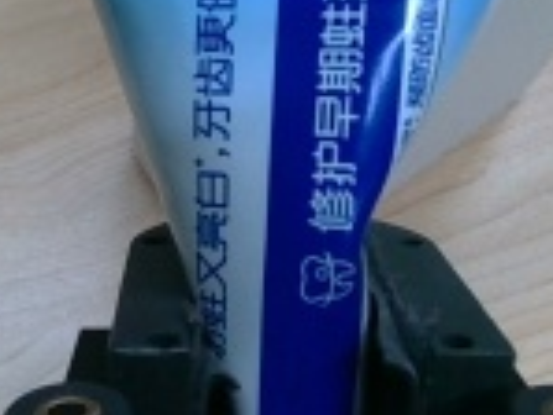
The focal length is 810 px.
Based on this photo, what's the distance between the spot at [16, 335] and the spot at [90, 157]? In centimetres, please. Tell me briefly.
6.3 cm
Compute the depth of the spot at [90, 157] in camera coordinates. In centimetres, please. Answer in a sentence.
The depth is 25.5 cm.
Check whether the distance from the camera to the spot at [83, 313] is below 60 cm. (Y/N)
Y.
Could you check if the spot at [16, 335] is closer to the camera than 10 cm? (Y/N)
N.
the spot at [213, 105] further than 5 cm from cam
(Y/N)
Y.
